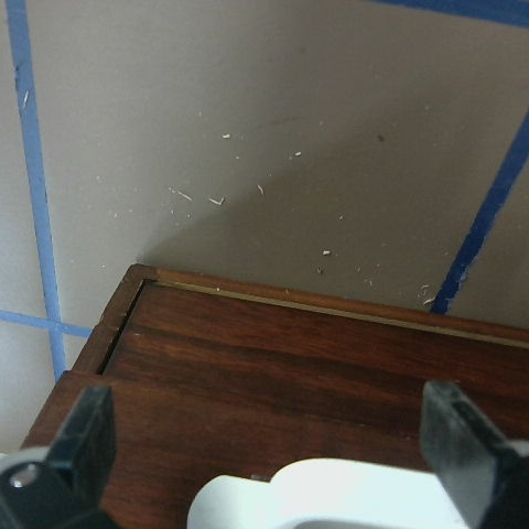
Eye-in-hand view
How far should the end effector advance along its axis to be level with the handle seen at <344, 496> (inches)?
0.6 in.
Lateral shift needed to align the end effector with the handle seen at <344, 496>?
A) left: 1.1 in B) right: 1.1 in
B) right: 1.1 in
